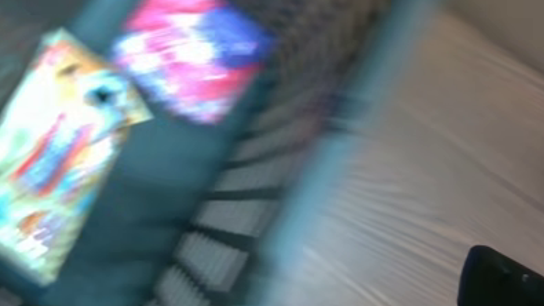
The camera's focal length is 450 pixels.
What is the current distance between the fingertips and the snack bag at column 17, row 200, in mm? Answer: 386
